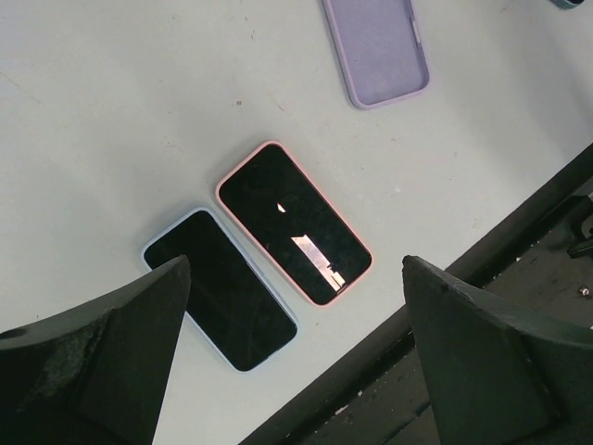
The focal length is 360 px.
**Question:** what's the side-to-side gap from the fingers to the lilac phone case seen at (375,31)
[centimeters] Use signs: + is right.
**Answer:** +7.1

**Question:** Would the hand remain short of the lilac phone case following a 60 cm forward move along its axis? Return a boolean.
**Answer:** false

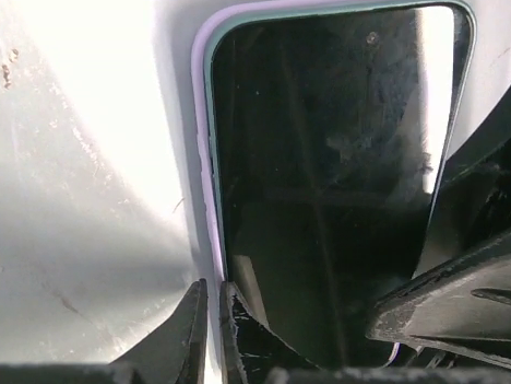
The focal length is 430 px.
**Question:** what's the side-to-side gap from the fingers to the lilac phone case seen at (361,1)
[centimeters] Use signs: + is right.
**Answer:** +4.2

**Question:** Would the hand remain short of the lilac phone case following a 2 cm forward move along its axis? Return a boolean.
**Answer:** true

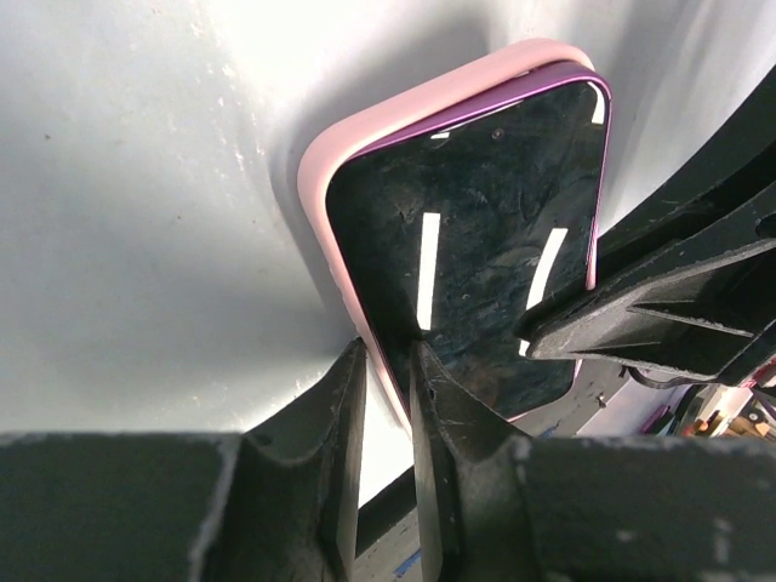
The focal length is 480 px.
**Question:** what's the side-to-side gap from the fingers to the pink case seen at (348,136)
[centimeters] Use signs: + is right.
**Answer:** -0.7

